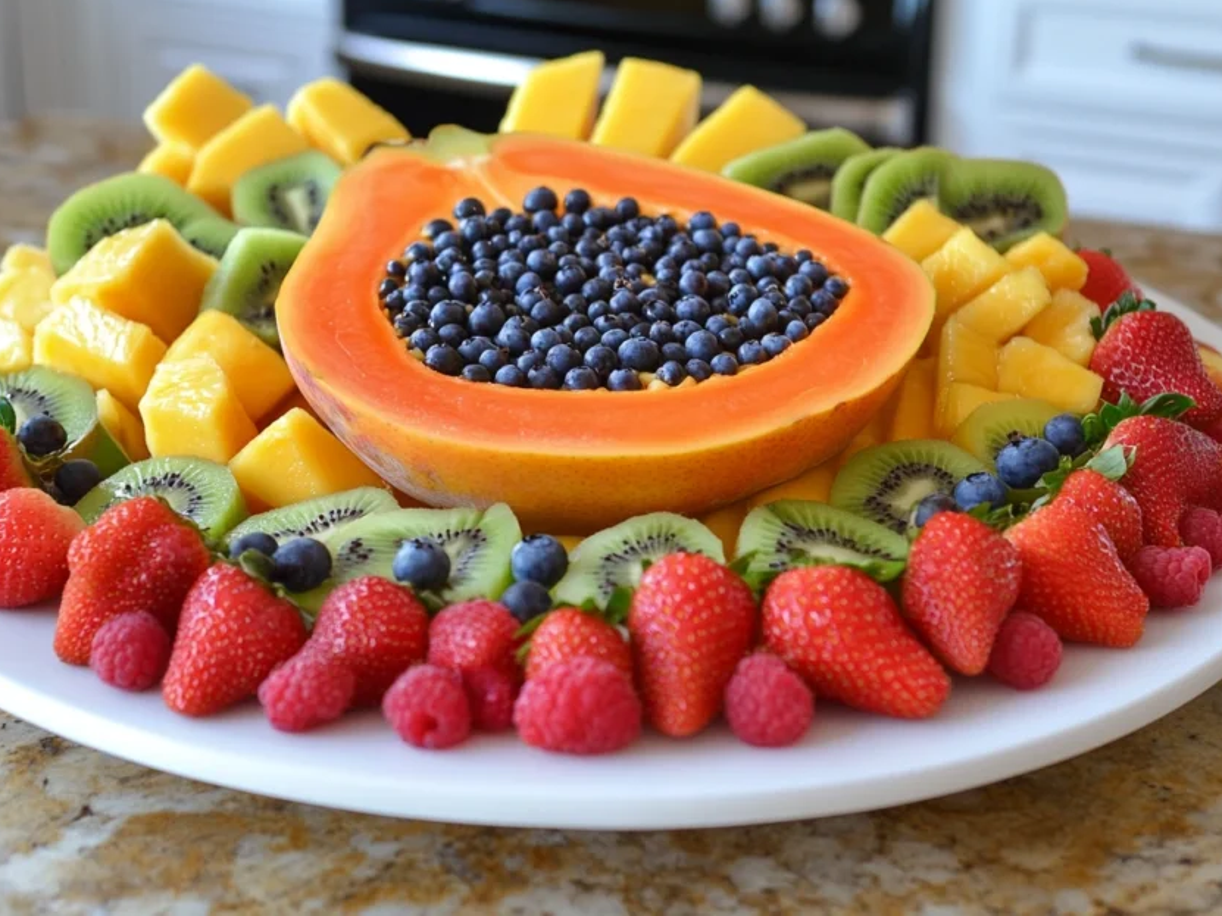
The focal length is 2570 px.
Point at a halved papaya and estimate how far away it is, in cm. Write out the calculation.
Position in the image: (584, 427)
Edge pixels: (277, 313), (900, 372)
Span in pixels = √((900 − 277)² + (372 − 313)²) = 626 px
True span ≈ 16.5 cm
Depth = focal length × true span / span in pixels = 2570 × 16.5 / 626 = 67.7 cm
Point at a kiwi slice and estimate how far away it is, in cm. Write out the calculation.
Position in the image: (818, 538)
Edge pixels: (740, 530), (909, 549)
Span in pixels = √((909 − 740)² + (549 − 530)²) = 170 px
True span ≈ 4.3 cm
Depth = focal length × true span / span in pixels = 2570 × 4.3 / 170 = 65.0 cm
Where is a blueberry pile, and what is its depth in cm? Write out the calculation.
Position in the image: (600, 296)
Edge pixels: (380, 291), (844, 296)
Span in pixels = √((844 − 380)² + (296 − 291)²) = 464 px
True span ≈ 12.9 cm
Depth = focal length × true span / span in pixels = 2570 × 12.9 / 464 = 71.5 cm
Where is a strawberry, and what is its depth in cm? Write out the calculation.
Position in the image: (850, 643)
Edge pixels: (771, 584), (940, 707)
Span in pixels = √((940 − 771)² + (707 − 584)²) = 209 px
True span ≈ 4.8 cm
Depth = focal length × true span / span in pixels = 2570 × 4.8 / 209 = 59.0 cm
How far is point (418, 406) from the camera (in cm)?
66.8
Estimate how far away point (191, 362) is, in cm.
70.4
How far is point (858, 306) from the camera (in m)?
0.710
